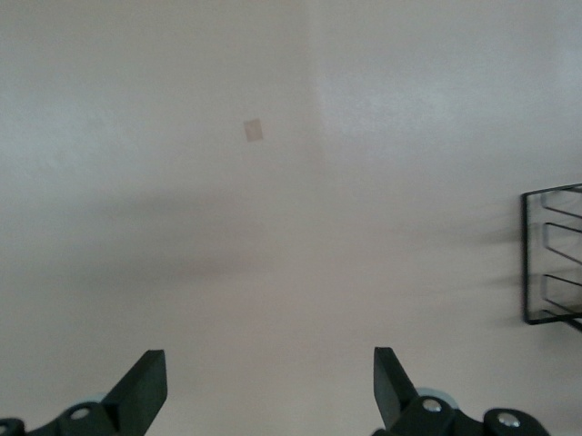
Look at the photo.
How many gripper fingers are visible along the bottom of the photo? There are two gripper fingers.
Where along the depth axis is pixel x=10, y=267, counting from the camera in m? 0.542
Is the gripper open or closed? The gripper is open, with a wide gap between its fingers.
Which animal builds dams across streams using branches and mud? Beavers build dams across streams using branches and mud.
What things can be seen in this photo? Black gripper fingers, a black wire rack, a small beige square, a pale surface
